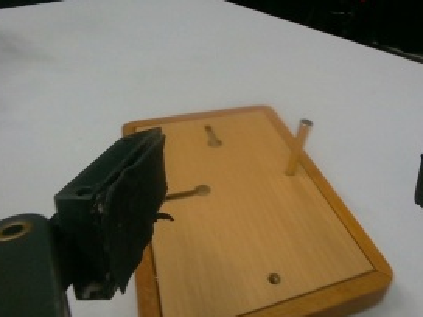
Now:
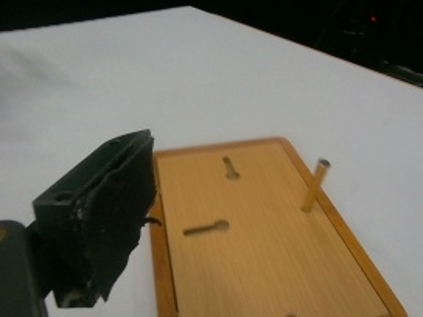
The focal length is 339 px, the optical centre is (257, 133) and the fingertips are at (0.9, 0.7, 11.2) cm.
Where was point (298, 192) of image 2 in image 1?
[281, 156]
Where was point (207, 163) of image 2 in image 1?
[188, 132]
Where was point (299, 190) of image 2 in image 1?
[282, 155]
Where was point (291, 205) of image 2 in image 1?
[274, 170]
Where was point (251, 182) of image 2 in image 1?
[233, 149]
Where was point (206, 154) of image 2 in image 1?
[187, 123]
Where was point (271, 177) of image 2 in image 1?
[254, 143]
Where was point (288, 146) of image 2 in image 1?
[272, 114]
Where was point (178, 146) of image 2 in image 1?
[158, 116]
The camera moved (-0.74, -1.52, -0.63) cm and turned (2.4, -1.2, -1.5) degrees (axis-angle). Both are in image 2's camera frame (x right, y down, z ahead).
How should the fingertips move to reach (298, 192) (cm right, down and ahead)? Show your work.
Same point in image 1: (281, 156)
Lens distortion: small
With the camera's turn undone = (281, 156) rotated by (-2.4, 1.2, 1.5) degrees = (287, 171)
Parallax in y = 171 − 192 = -21 px
Pixels from centre = 171 − 133 = 38 px
Depth = (focal length × move down − pixels from centre × move ahead) ÷ parallax = (339 × (-1.52) − 38 × (-0.63)) ÷ (-21) = (-515.28 − (-23.94)) ÷ (-21) = -491.34 ÷ (-21) = 23.4 cm
Right of the camera = (x − centre x) × depth ÷ focal length = (298 − 257) × 23.4 ÷ 339 = 2.8 cm
Down from the camera = (y − centre y) × depth ÷ focal length = (192 − 133) × 23.4 ÷ 339 = 4.1 cm
Offset = (right, down, depth) − fingertips = (2.8, 4.1, 23.4) − (0.9, 0.7, 11.2) = (1.9, 3.4, 12.2) cm
Would the fingertips close on that exact spot? no
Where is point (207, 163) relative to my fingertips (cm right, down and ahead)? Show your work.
Same point in image 1: (188, 132)
Lens distortion: small
With the camera's turn undone = (188, 132) rotated by (-2.4, 1.2, 1.5) degrees = (195, 144)
Parallax in y = 144 − 163 = -19 px
Pixels from centre = 144 − 133 = 11 px
Depth = (focal length × move down − pixels from centre × move ahead) ÷ parallax = (339 × (-1.52) − 11 × (-0.63)) ÷ (-19) = (-515.28 − (-6.93)) ÷ (-19) = -508.35 ÷ (-19) = 26.8 cm
Right of the camera = (x − centre x) × depth ÷ focal length = (207 − 257) × 26.8 ÷ 339 = -4.0 cm
Down from the camera = (y − centre y) × depth ÷ focal length = (163 − 133) × 26.8 ÷ 339 = 2.4 cm
Offset = (right, down, depth) − fingertips = (-4.0, 2.4, 26.8) − (0.9, 0.7, 11.2) = (-4.9, 1.7, 15.6) cm
Would the fingertips close on that exact spot? no
